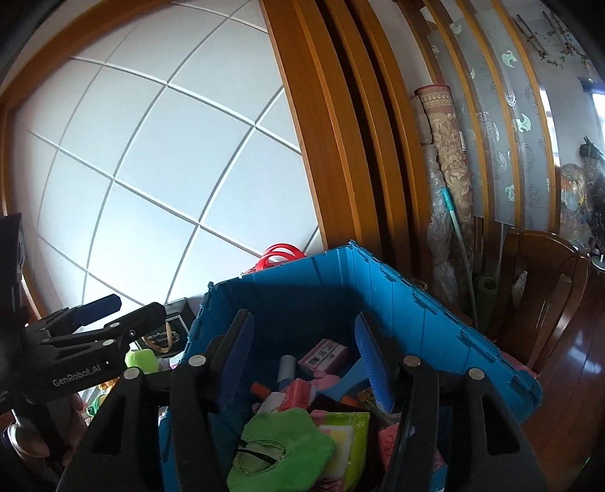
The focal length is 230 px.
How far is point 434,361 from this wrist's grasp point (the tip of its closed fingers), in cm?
28.6

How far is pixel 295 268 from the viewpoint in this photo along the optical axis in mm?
616

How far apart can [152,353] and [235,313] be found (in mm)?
366

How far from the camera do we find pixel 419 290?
0.33 metres

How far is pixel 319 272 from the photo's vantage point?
628mm

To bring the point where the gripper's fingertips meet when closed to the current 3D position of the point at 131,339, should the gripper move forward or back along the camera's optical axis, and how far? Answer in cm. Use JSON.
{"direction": "back", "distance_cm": 2.0}

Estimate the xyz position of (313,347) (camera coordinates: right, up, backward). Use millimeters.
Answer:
(35, -278, -671)

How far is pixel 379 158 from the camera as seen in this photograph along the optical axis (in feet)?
2.53

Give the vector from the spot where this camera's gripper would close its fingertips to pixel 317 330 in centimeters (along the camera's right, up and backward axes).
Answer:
(4.4, -18.1, -53.2)

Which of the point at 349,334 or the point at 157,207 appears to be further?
the point at 157,207

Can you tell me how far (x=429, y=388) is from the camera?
6.2 centimetres

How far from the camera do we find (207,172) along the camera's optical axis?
764 mm

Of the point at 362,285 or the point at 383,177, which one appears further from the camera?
the point at 383,177

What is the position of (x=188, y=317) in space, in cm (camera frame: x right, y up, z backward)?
(-44.0, -24.0, -80.9)

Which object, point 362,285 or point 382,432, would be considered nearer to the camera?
point 382,432

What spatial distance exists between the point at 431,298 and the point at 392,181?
2.058 feet

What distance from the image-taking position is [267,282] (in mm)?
613

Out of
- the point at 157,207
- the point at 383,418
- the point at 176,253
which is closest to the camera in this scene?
the point at 383,418

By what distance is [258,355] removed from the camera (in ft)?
2.15

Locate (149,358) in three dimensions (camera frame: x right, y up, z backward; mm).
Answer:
(-502, -338, -589)

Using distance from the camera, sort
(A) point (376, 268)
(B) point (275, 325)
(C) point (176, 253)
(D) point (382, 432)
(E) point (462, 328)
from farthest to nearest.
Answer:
(C) point (176, 253) → (B) point (275, 325) → (A) point (376, 268) → (D) point (382, 432) → (E) point (462, 328)

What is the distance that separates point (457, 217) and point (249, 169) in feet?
3.11

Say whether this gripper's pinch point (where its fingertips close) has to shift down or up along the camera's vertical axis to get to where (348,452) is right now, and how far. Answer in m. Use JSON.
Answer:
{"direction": "down", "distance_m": 0.245}

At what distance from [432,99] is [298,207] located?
2.682 feet

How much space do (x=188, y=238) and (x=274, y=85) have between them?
0.69m

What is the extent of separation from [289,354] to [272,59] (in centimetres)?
109.9

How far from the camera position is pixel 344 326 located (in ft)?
2.20
